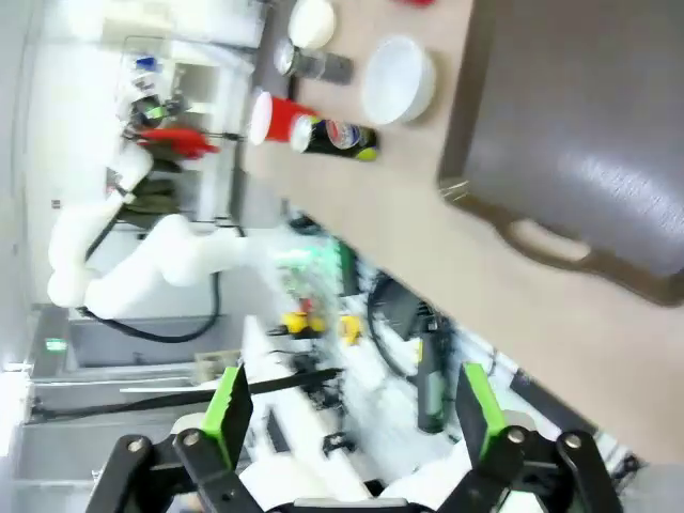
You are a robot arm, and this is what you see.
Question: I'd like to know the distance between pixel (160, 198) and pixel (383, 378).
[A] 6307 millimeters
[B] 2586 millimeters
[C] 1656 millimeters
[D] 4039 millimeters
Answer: [D]

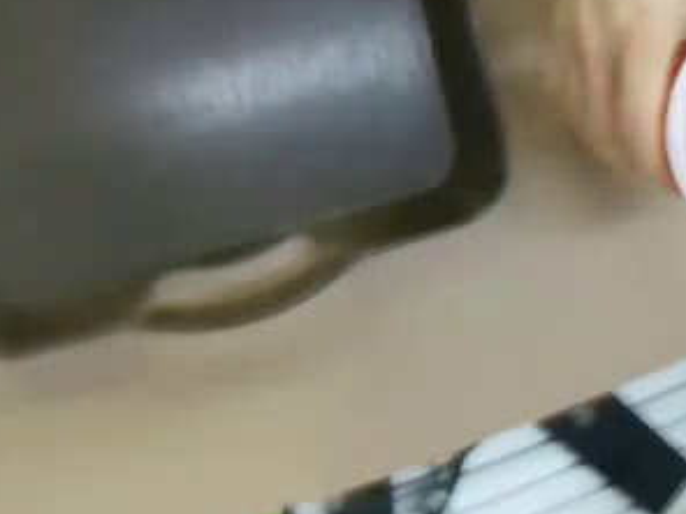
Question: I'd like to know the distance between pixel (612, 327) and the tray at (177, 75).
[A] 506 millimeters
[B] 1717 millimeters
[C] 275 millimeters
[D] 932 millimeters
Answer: [C]

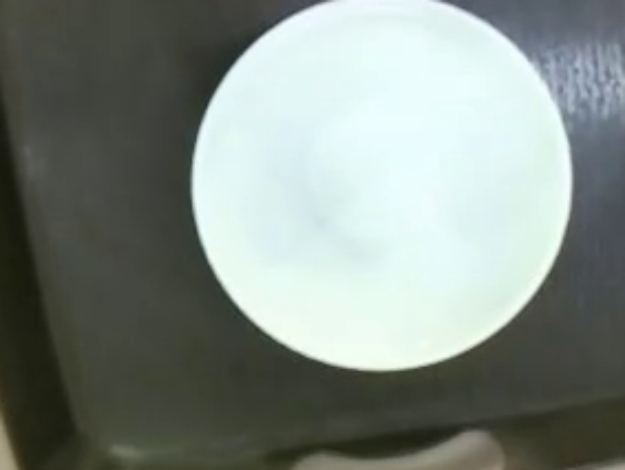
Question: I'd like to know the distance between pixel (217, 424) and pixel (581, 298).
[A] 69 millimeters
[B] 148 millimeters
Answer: [B]

